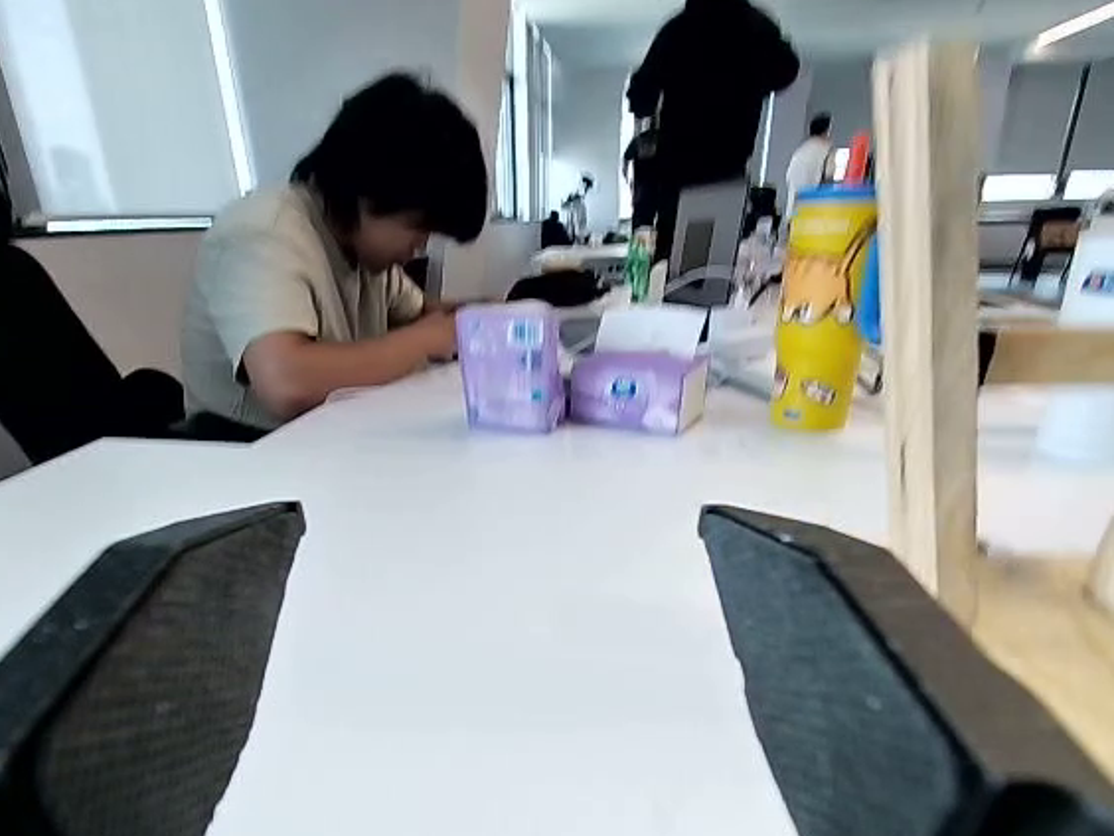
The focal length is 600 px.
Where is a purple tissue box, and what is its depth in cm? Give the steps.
Position in the image: (514, 388)
Edge pixels: (505, 305), (517, 429)
Apparent size = √((517 - 505)² + (429 - 305)²) = 125 px
Physical size ≈ 12.3 cm
Depth = focal length × physical size / apparent size = 600 × 12.3 / 125 = 59.0 cm
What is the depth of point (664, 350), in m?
0.611
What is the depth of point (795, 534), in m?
0.075
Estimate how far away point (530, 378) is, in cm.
59.1
